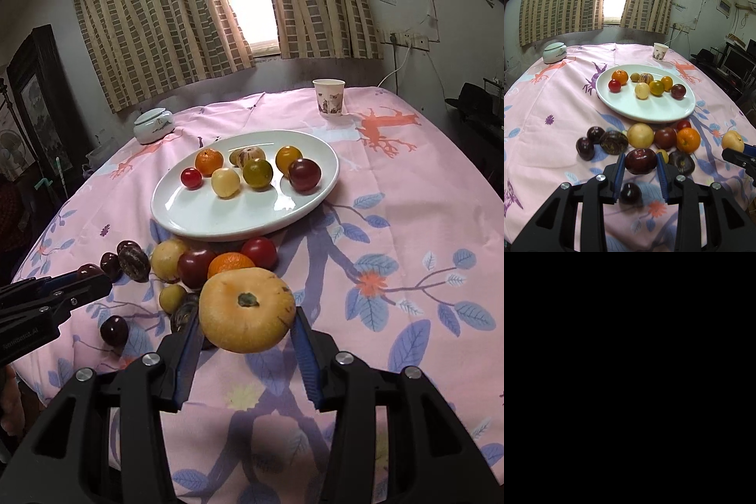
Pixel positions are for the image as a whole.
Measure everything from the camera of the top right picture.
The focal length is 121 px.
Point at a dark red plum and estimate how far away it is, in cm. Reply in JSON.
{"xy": [640, 161], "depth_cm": 10.6}
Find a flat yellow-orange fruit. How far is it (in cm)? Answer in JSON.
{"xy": [732, 140], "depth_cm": 12.9}
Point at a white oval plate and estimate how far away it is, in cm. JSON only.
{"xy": [650, 110], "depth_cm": 26.5}
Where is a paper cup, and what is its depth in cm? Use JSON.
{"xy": [660, 52], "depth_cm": 47.7}
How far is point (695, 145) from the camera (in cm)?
18.8
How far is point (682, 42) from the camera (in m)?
1.086
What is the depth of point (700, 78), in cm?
45.3
